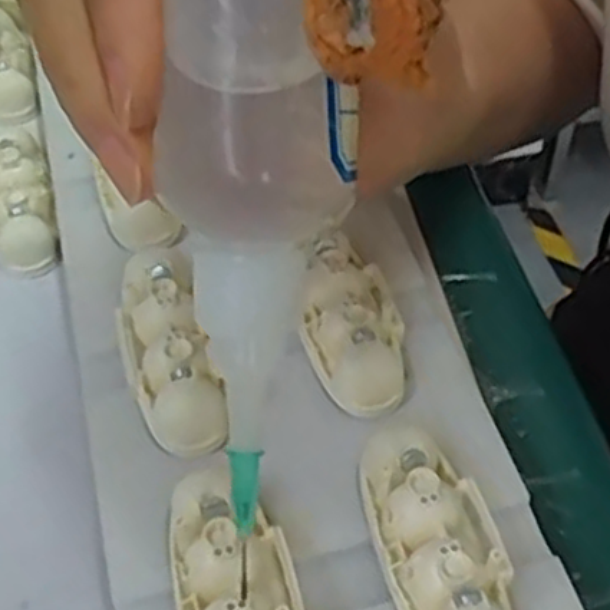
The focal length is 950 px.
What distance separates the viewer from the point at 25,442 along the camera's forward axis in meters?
0.259

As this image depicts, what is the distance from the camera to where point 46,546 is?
238 millimetres

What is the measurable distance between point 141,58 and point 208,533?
100 millimetres

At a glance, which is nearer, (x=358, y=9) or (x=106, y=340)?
(x=358, y=9)

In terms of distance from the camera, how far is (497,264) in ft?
1.005

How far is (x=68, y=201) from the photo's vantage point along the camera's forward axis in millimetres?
301

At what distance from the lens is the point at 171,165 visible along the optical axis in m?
0.171

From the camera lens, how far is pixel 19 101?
1.156 ft

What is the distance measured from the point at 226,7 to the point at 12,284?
0.169 metres

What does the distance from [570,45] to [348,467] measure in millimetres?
207

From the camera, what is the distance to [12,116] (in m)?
0.351

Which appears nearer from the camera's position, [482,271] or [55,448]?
[55,448]

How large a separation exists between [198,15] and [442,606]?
0.126m

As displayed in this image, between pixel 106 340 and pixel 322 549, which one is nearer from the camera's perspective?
pixel 322 549

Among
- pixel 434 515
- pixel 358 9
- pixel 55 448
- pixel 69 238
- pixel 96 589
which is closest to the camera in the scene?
pixel 358 9

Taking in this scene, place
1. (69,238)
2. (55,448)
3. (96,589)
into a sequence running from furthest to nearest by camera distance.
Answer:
(69,238) > (55,448) > (96,589)

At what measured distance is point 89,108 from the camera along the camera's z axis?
173mm

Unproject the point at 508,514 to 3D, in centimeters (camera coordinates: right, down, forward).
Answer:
(4.9, 5.0, 22.3)

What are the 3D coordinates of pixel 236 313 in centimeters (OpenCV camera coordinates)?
(-1.2, 0.2, 17.1)

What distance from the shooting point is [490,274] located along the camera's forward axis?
0.994ft

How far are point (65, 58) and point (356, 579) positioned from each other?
126 millimetres

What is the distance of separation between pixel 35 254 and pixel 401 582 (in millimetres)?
160

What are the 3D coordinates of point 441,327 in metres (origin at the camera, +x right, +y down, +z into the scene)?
(0.038, 0.006, 0.259)
